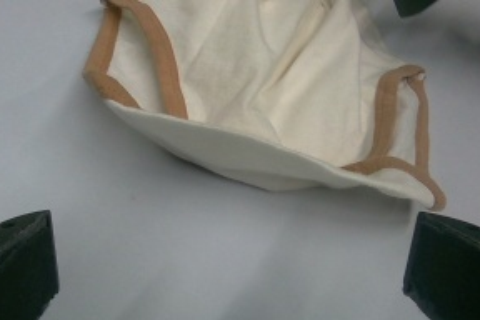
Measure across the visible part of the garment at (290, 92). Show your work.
Real size ≈ 21.6 cm
Opposite edges: (86, 65), (426, 110)
Size in pixels = √((426 - 86)² + (110 - 65)²) = 343 px
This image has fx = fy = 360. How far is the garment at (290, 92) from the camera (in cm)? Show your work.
Distance from the camera = focal length · real size / size in pixels = 360 · 21.6 / 343 = 22.7 cm
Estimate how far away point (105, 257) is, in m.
0.14
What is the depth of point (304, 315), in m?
0.14
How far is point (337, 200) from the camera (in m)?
0.18
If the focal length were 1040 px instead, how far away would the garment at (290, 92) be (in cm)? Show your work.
Distance from the camera = focal length · real size / size in pixels = 1040 · 21.6 / 343 = 65.5 cm
